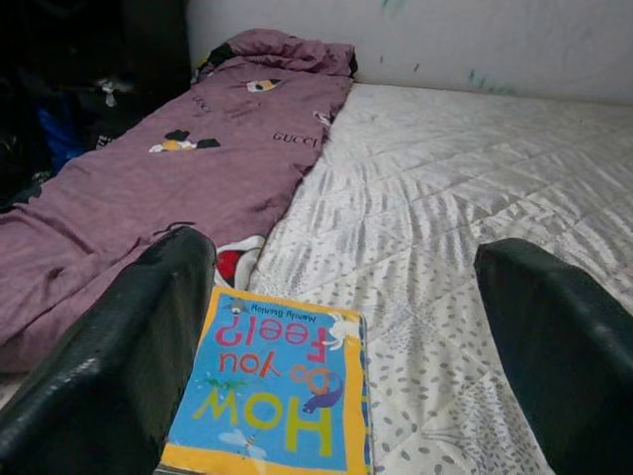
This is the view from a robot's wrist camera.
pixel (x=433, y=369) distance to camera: 38 cm
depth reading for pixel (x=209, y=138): 83 cm
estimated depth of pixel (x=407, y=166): 79 cm
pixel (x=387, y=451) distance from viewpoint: 31 cm
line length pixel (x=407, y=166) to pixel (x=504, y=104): 66 cm
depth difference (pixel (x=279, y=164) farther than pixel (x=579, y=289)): 66 cm
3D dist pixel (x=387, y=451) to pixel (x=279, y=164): 52 cm
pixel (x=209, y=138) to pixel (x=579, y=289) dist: 83 cm
